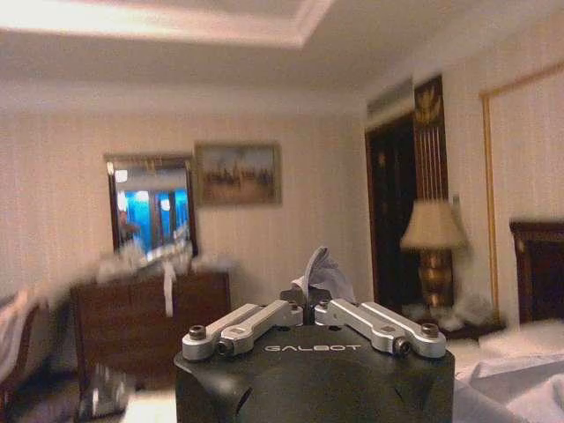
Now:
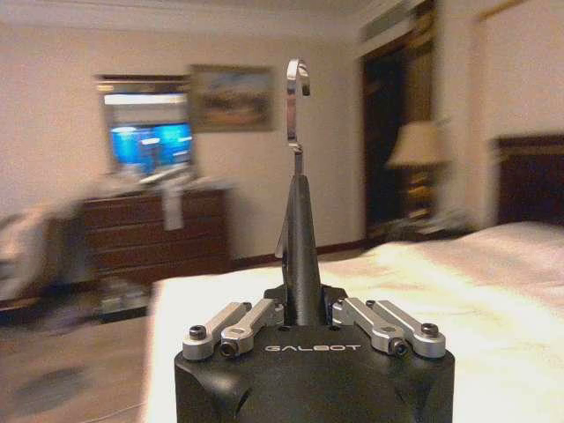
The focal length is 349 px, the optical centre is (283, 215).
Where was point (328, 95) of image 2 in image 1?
[335, 169]
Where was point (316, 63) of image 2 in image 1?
[322, 139]
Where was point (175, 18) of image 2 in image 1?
[183, 101]
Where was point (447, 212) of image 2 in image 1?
[468, 303]
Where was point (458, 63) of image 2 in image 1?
[466, 141]
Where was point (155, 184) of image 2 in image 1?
[152, 266]
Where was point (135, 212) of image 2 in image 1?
[128, 296]
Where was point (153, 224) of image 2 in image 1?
[148, 309]
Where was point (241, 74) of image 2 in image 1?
[247, 151]
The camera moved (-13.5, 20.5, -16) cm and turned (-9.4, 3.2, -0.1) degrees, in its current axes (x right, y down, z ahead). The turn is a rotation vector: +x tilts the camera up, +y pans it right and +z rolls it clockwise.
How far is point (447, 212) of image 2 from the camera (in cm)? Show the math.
Match in image 1: (468, 303)
Lens distortion: small
Without the rotation = (468, 303) rotated by (9.4, -3.2, 0.1) degrees = (439, 243)
Disparity in y = 243 − 212 = 31 px
Pixels from centre = 243 − 215 = 28 px
Depth = (focal length × move down − pixels from centre × move ahead) ÷ disparity = (349 × 20.5 − 28 × (-16)) ÷ 31 = (7154.5 − (-448)) ÷ 31 = 7602.5 ÷ 31 = 245.2 cm
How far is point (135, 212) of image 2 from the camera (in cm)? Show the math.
Match in image 1: (128, 296)
Lens distortion: small
Without the rotation = (128, 296) rotated by (9.4, -3.2, 0.1) degrees = (108, 238)
Disparity in x = 108 − 135 = -27 px
Pixels from centre = 108 − 283 = -175 px
Depth = (focal length × move right − pixels from centre × move ahead) ÷ disparity = (349 × (-13.5) − (-175) × (-16)) ÷ (-27) = (-4711.5 − 2800) ÷ (-27) = -7511.5 ÷ (-27) = 278.2 cm
